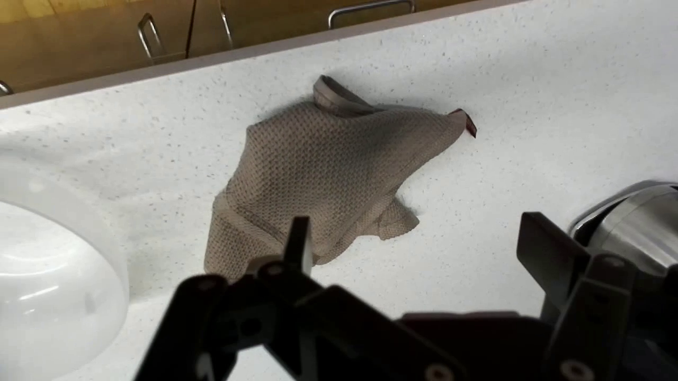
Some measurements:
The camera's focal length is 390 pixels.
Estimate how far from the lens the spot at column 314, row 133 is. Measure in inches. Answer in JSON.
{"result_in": 12}

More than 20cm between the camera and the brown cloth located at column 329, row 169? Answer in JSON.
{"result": true}

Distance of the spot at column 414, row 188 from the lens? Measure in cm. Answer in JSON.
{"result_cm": 43}

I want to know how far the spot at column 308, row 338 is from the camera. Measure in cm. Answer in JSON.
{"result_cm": 10}

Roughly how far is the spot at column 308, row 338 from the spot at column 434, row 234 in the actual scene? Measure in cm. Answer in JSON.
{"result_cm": 40}

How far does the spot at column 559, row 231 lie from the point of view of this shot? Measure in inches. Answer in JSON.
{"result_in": 5}

